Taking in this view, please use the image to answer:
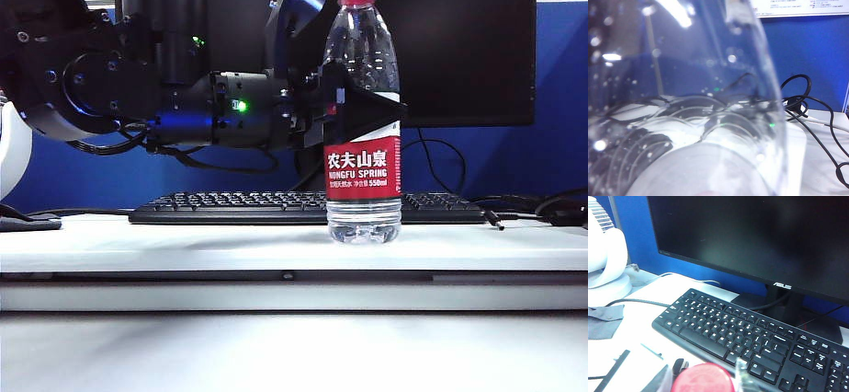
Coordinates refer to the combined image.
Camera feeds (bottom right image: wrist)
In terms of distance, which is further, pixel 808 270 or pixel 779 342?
pixel 779 342

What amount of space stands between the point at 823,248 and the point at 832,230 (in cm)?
2.6

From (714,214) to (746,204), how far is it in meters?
0.07

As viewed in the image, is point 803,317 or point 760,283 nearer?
point 803,317

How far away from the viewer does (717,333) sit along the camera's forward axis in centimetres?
38.7

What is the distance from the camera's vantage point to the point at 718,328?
39.5 centimetres

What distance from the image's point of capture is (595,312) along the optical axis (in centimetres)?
43.6

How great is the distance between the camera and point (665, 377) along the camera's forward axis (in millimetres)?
88

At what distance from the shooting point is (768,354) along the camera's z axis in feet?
1.13

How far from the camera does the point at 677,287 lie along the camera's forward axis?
57.7cm

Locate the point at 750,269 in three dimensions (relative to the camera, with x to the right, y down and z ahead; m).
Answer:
(0.056, -0.045, 0.348)

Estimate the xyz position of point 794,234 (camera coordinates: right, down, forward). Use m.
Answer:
(0.109, -0.087, 0.277)

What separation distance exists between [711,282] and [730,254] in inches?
9.91

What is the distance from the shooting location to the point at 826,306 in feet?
1.47

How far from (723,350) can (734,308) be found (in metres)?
0.11

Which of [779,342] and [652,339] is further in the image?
[652,339]

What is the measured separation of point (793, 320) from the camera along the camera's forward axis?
1.345ft

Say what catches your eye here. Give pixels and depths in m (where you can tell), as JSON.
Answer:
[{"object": "white fan", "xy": [604, 257], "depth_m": 0.493}, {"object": "cap", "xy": [704, 380]}]
